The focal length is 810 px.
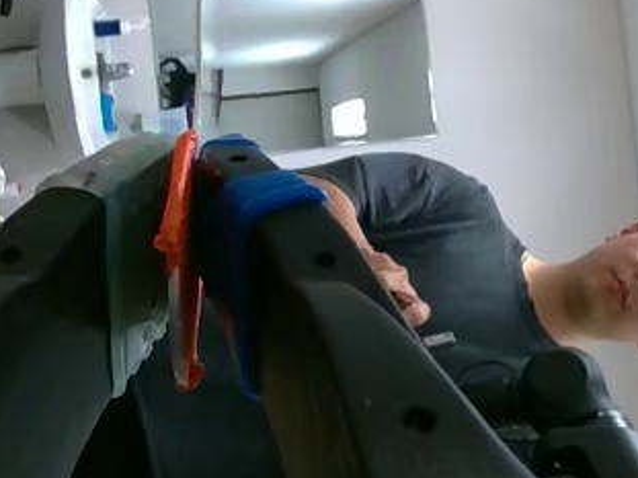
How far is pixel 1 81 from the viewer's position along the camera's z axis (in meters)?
2.206

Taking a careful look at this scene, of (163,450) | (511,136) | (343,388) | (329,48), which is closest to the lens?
(343,388)

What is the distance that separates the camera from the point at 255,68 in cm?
287.6

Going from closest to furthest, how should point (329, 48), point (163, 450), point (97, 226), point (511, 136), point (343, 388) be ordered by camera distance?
point (343, 388) → point (97, 226) → point (163, 450) → point (511, 136) → point (329, 48)

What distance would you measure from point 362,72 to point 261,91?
14.91 inches

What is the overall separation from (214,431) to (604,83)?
211.1cm

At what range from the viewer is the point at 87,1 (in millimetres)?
2250

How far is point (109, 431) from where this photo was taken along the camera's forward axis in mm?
1063

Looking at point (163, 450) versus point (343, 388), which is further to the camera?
point (163, 450)

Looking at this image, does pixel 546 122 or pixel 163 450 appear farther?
pixel 546 122

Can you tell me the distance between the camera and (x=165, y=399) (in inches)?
41.97

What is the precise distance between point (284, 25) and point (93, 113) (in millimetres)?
803

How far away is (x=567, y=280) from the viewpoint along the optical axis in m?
1.131

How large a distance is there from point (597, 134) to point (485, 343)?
1.822 meters

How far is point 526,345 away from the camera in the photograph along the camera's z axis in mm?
1131

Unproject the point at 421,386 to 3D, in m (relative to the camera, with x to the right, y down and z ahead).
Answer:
(0.009, 0.013, 0.072)

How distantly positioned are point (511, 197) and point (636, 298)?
1.654 meters

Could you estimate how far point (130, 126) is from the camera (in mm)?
2451

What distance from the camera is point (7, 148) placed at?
7.539 ft

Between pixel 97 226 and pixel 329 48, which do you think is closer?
pixel 97 226

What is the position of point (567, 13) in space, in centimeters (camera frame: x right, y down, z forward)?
(82.9, -75.5, 266.6)

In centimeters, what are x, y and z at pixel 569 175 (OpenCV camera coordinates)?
(82.7, -21.5, 271.1)

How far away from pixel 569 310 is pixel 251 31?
1908 mm
